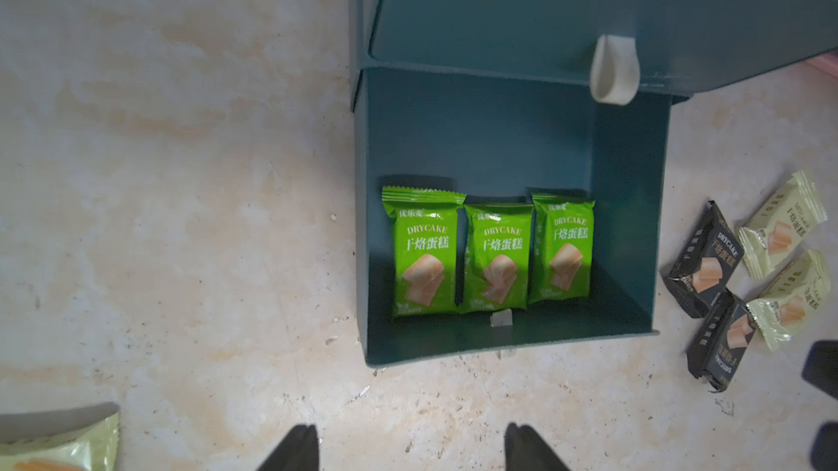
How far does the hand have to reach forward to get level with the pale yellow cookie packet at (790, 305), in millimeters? approximately 187 mm
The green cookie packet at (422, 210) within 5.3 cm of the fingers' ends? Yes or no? no
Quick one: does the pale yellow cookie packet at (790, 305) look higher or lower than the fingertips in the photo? higher
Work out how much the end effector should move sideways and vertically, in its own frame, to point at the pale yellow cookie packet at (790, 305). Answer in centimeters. right by 36.8 cm, down by 10.6 cm
